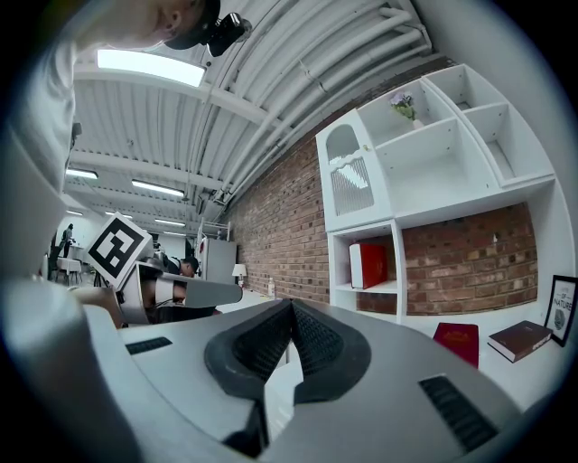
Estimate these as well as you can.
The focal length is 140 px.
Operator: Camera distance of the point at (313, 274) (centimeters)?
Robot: Roughly 104 cm.
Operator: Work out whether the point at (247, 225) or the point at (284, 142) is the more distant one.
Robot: The point at (247, 225).
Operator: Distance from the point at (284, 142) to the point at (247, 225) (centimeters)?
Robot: Roughly 142 cm.
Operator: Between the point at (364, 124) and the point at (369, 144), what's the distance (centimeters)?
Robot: Roughly 18 cm.
